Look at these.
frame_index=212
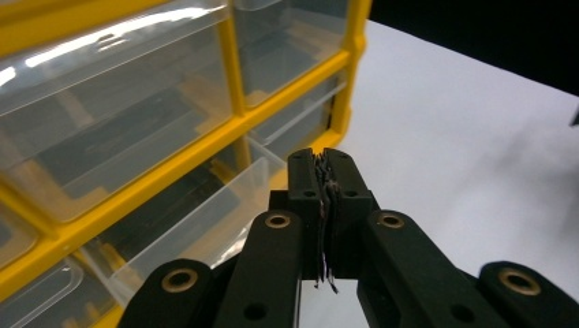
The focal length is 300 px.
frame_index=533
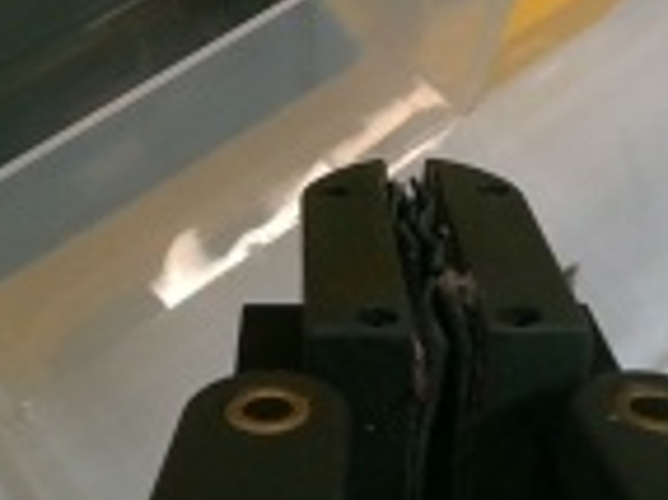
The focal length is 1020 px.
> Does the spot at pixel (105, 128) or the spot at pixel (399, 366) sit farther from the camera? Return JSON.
{"value": "spot at pixel (105, 128)"}
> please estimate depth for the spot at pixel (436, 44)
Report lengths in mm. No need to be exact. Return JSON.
{"value_mm": 186}
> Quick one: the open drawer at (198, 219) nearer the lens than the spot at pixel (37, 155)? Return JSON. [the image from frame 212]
{"value": false}
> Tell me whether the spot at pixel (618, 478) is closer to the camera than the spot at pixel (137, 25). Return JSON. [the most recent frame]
{"value": true}
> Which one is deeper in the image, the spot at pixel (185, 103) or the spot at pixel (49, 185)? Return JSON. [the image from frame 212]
{"value": "spot at pixel (185, 103)"}
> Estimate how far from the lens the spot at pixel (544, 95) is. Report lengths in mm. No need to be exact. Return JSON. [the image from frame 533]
{"value_mm": 254}
